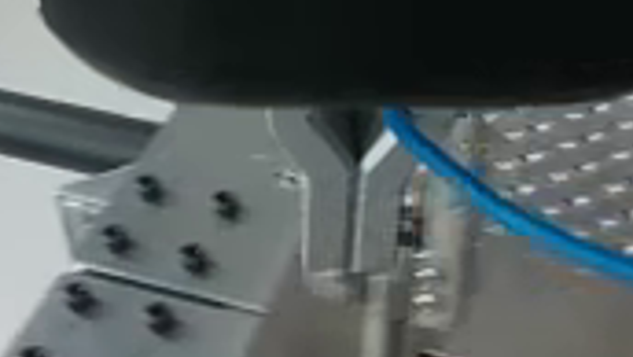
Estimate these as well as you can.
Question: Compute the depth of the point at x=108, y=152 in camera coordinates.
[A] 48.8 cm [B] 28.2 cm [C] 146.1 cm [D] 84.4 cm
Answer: A

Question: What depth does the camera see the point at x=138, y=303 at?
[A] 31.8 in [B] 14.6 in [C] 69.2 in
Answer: B

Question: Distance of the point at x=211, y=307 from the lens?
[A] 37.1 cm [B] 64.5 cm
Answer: A

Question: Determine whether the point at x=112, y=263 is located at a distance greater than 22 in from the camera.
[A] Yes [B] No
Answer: B

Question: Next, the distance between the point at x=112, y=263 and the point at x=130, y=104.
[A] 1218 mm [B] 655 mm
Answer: A

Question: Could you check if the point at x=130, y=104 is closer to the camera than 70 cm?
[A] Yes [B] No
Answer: B

